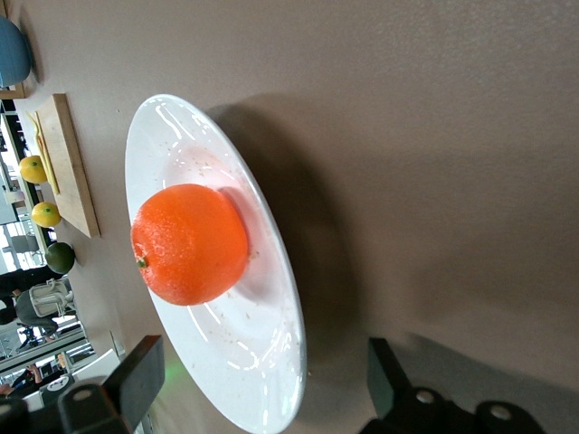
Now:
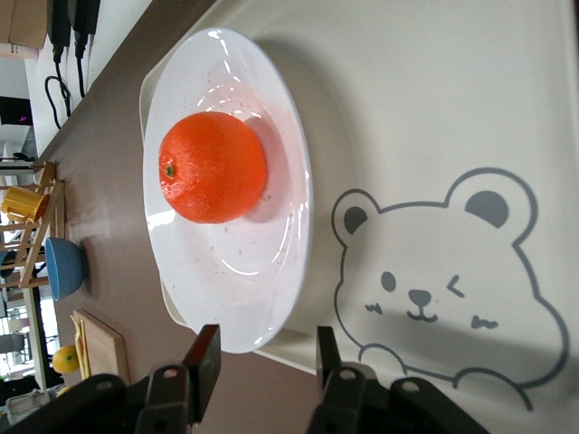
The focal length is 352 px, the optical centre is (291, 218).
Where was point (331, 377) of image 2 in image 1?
on the gripper
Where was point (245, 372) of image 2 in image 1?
out of view
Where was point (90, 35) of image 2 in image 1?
out of view
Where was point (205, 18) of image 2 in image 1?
out of view
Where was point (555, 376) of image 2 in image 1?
out of view
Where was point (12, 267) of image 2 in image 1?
out of view
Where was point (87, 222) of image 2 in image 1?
out of view
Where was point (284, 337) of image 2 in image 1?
out of view
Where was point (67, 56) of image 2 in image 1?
out of view
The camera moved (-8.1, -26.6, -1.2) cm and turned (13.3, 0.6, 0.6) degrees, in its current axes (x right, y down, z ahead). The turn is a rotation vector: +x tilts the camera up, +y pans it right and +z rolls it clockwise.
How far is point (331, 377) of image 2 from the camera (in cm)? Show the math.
In image 1: it moves with the camera, so can't triangulate
Depth ≈ 11.4 cm
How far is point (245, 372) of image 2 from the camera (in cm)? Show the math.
In image 1: out of view, so can't triangulate
Depth ≈ 30.9 cm
